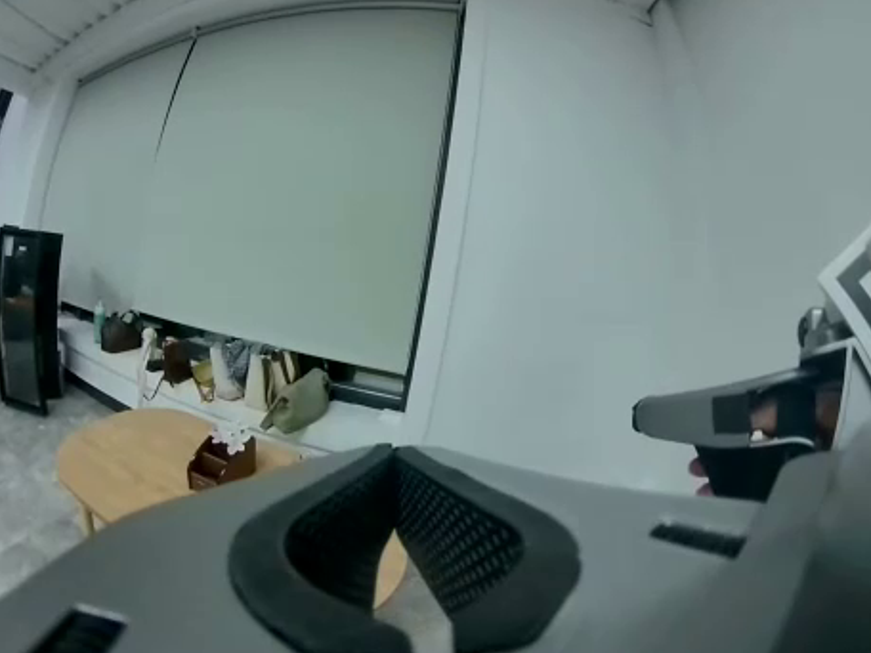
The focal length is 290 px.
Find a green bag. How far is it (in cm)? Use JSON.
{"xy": [300, 405], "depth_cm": 108.2}
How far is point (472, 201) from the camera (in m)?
1.015
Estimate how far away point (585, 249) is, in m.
0.975
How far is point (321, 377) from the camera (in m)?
1.246
